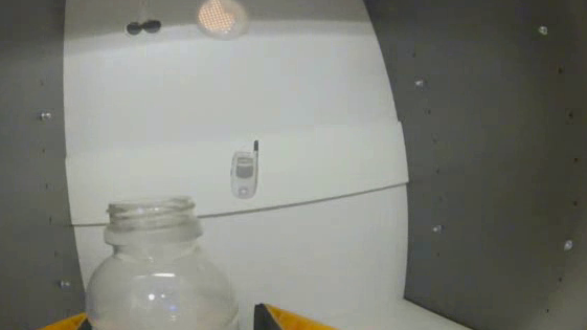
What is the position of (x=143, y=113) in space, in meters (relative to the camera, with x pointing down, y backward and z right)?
(-0.057, -0.302, -0.146)

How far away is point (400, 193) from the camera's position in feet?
1.35

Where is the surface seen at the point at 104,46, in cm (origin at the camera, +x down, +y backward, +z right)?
(-14.3, -29.0, -19.2)

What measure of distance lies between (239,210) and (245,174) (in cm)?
4.1

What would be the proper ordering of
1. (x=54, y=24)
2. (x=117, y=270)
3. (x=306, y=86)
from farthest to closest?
1. (x=306, y=86)
2. (x=54, y=24)
3. (x=117, y=270)

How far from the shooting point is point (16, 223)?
0.17 m

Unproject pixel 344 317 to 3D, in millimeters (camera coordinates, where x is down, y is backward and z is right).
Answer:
(210, -378, 78)

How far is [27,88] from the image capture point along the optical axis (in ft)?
0.65

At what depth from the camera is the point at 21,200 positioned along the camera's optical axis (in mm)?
179

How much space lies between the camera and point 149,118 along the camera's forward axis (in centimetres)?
30.4

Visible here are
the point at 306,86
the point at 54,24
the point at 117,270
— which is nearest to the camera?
the point at 117,270

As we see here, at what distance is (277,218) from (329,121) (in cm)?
13.3

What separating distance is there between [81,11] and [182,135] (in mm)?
206

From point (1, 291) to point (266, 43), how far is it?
364 millimetres

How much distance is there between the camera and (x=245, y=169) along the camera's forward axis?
33.7cm

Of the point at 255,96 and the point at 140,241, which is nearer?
the point at 140,241

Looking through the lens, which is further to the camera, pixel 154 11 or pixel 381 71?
pixel 381 71

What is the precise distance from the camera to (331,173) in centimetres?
37.3

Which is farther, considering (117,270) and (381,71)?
(381,71)

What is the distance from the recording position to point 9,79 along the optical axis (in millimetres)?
169

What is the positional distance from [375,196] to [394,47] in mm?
201

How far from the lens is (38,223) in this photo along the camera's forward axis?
20.1 centimetres

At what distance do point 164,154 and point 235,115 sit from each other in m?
0.09
